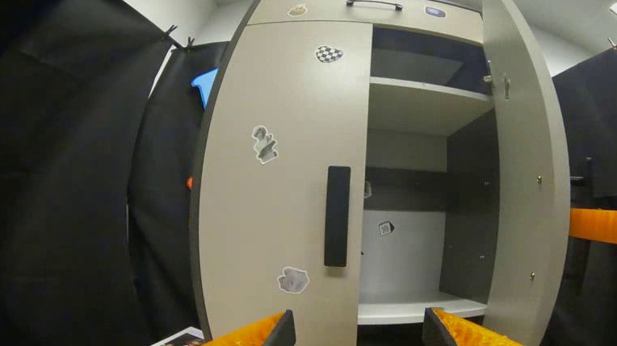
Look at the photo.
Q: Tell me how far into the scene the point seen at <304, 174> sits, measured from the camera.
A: approx. 36.4 centimetres
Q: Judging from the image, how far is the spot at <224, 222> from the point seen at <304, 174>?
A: approx. 14.3 centimetres
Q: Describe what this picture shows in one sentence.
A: A tall, light-coloured cabinet with a few stickers on its front stands between black curtains, with one door open to show its shelves and orange gripper fingers at the bottom edge.
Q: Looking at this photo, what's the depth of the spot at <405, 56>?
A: approx. 50.9 centimetres
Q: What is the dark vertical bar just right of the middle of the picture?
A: It is a black handle on the cabinet's left door.
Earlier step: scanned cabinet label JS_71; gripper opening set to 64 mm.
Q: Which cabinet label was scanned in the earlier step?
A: The scanned cabinet label was JS_71.
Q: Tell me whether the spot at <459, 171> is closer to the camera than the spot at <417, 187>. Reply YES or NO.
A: YES
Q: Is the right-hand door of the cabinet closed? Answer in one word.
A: No
